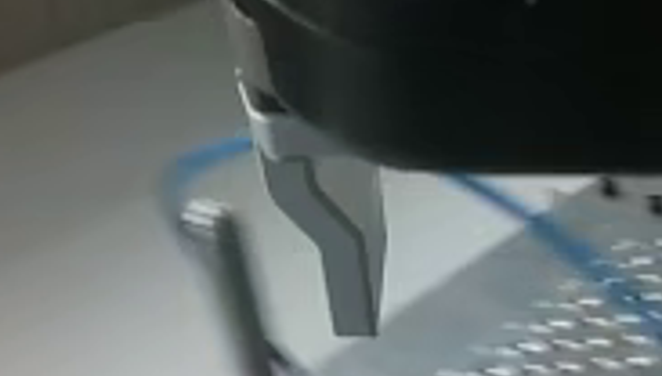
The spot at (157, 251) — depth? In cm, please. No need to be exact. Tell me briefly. In this image, the depth of the spot at (157, 251) is roughly 180 centimetres.
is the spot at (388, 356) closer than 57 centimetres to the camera Yes
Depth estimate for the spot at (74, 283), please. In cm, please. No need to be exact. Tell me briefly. Seen from the camera, the spot at (74, 283) lies at a depth of 176 centimetres.
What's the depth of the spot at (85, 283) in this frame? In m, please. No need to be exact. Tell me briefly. From the viewpoint of this photo, the spot at (85, 283) is 1.75 metres away.
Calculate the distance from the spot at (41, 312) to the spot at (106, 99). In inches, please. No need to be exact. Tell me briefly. The distance from the spot at (41, 312) to the spot at (106, 99) is 30 inches.
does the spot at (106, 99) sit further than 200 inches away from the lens No
